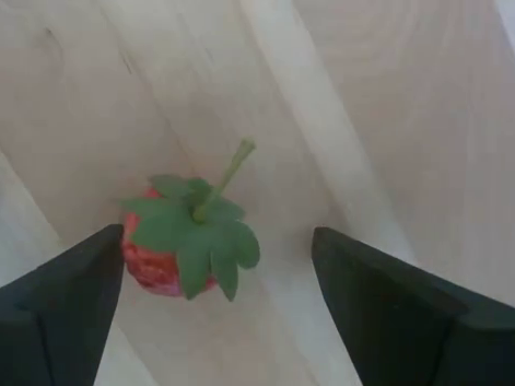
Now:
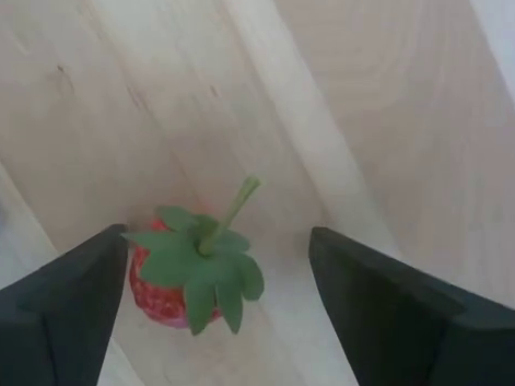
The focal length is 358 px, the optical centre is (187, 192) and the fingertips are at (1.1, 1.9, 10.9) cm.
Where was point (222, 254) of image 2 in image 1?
[217, 222]
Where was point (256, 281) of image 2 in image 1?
[252, 249]
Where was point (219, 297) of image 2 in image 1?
[213, 265]
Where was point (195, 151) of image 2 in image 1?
[191, 122]
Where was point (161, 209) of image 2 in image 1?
[154, 178]
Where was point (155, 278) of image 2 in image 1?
[147, 244]
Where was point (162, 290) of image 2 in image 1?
[154, 256]
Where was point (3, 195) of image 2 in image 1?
out of view
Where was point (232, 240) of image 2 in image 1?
[227, 207]
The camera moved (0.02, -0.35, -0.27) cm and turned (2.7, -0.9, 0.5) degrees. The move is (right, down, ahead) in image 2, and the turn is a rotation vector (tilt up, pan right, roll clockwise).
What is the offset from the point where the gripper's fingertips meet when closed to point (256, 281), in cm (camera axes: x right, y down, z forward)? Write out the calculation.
In image 1: (252, 249)
Lens distortion: small, but the parallax is too slight for a reliable depth
Estimated depth ≈ 9.6 cm
Right of the camera = (x - centre x) * depth / focal length = (256 - 187) * 9.6 / 358 = 1.9 cm
Down from the camera = (y - centre y) * depth / focal length = (281 - 192) * 9.6 / 358 = 2.4 cm
From the fingertips = (right, down, depth) - fingertips = (1.9, 2.4, 9.6) - (1.1, 1.9, 10.9) = (0.8, 0.5, -1.3) cm
Would the fingertips close on that exact spot? yes
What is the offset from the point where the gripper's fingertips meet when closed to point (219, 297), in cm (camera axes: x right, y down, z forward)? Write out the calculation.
In image 1: (213, 265)
Lens distortion: small, but the parallax is too slight for a reliable depth
Estimated depth ≈ 9.0 cm
Right of the camera = (x - centre x) * depth / focal length = (219 - 187) * 9.0 / 358 = 0.8 cm
Down from the camera = (y - centre y) * depth / focal length = (297 - 192) * 9.0 / 358 = 2.6 cm
From the fingertips = (right, down, depth) - fingertips = (0.8, 2.6, 9.0) - (1.1, 1.9, 10.9) = (-0.3, 0.7, -1.9) cm
Would the fingertips close on that exact spot? yes
